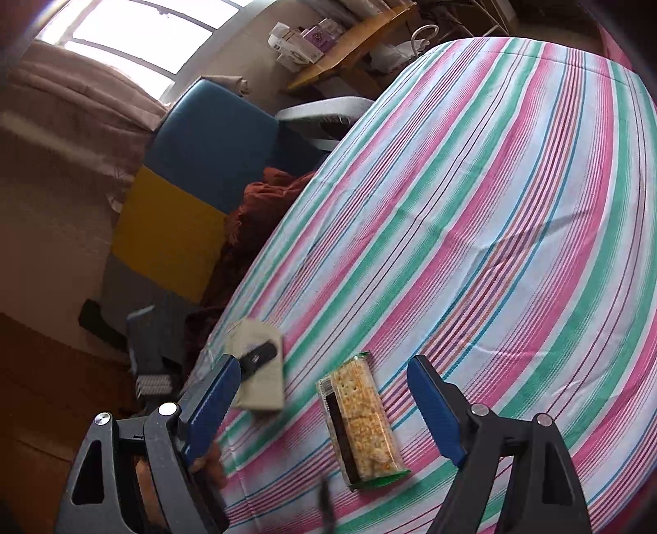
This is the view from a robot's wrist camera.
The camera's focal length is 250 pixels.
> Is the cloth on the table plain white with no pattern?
No, it's striped.
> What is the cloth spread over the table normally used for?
It is used to cover and protect a table.
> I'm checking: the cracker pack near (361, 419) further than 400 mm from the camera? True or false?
False.
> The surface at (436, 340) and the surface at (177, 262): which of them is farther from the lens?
surface at (177, 262)
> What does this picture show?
A gripper's two jaws reach over a table with a pink, green, blue and white striped cloth, where a clear packet of food and a pale object with a dark part lie near the edge, with a chair and a bright window behind.
